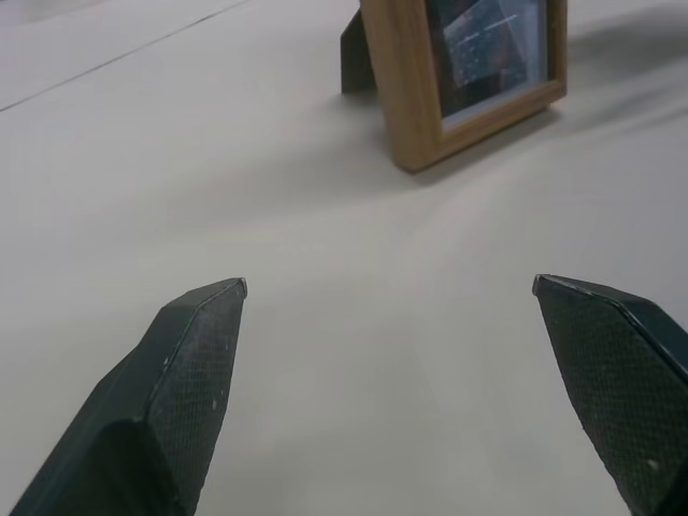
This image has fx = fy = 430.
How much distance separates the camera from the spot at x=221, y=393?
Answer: Approx. 3.3 in
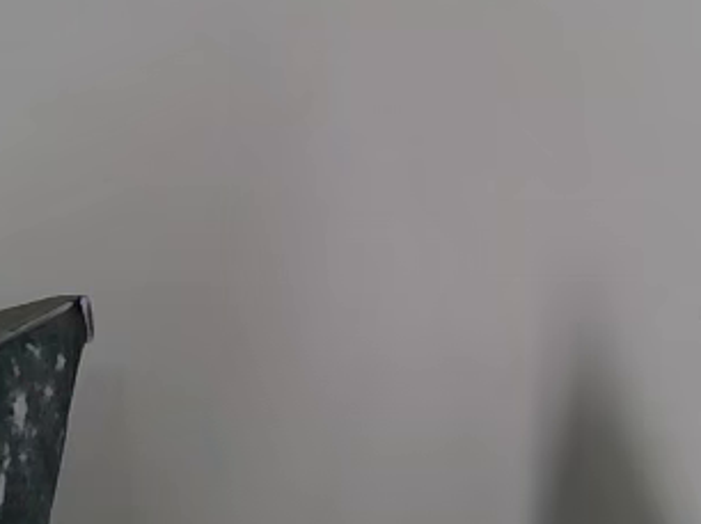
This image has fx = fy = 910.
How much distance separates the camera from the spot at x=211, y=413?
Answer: Approx. 4.2 in
